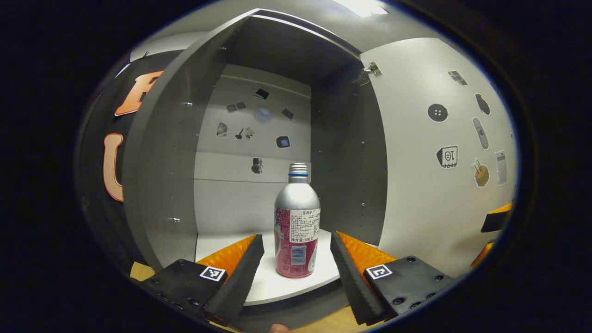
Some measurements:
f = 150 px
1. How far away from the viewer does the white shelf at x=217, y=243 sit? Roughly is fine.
~28 cm
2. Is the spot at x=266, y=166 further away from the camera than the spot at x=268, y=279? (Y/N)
Y
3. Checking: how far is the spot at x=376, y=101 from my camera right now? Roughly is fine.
~28 cm
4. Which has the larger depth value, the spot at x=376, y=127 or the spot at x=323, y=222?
The spot at x=323, y=222
